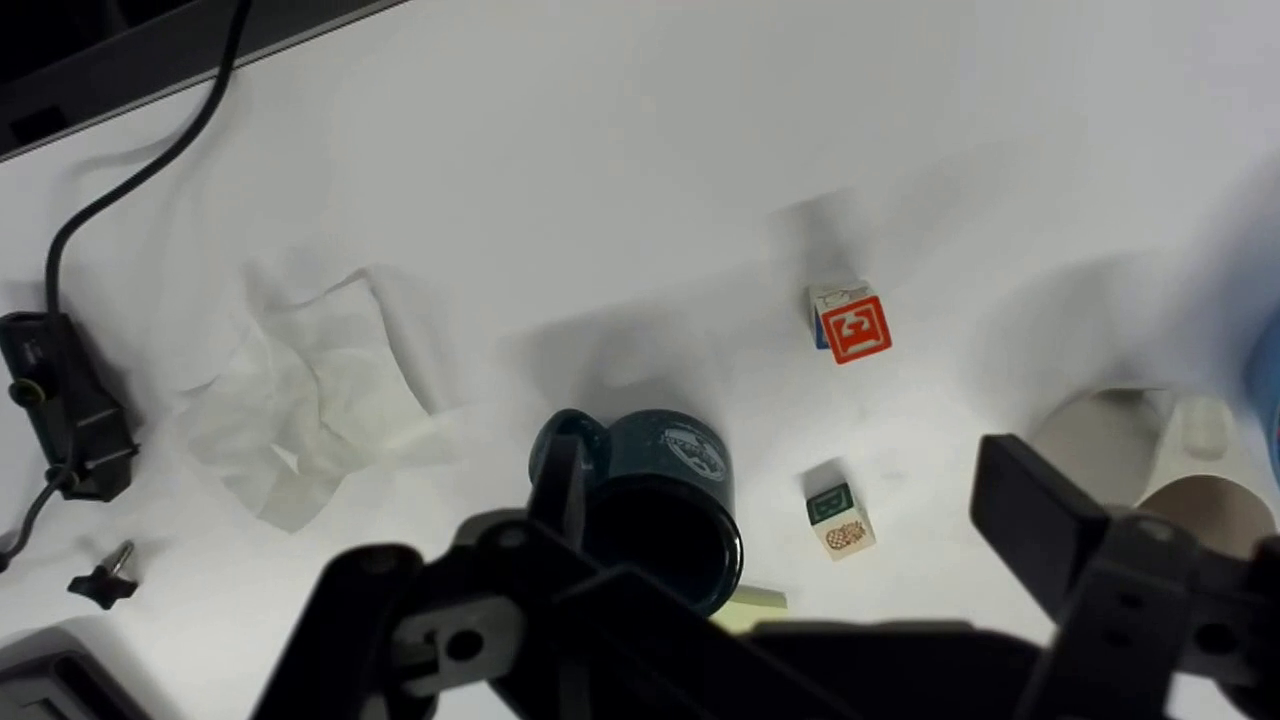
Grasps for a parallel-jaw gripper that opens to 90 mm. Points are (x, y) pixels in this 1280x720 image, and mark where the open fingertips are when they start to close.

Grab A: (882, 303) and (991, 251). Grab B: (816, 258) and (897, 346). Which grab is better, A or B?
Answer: B

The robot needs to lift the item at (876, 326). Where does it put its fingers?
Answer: [[802, 327], [893, 294]]

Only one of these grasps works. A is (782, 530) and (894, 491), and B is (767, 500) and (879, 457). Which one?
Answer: A

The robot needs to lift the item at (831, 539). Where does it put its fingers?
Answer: [[801, 527], [876, 497]]

